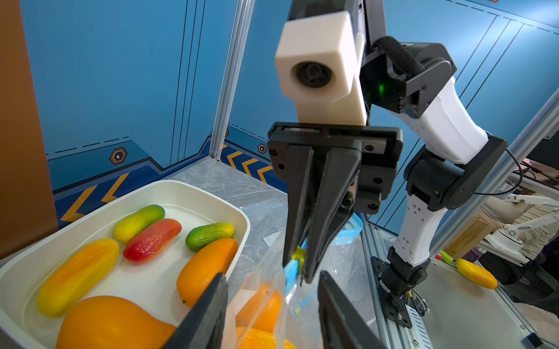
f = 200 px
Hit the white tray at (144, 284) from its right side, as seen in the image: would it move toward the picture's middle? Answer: no
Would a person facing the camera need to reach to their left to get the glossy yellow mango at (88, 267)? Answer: no
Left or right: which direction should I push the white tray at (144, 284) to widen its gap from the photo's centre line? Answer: left
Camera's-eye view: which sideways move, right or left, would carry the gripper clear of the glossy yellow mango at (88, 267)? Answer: right
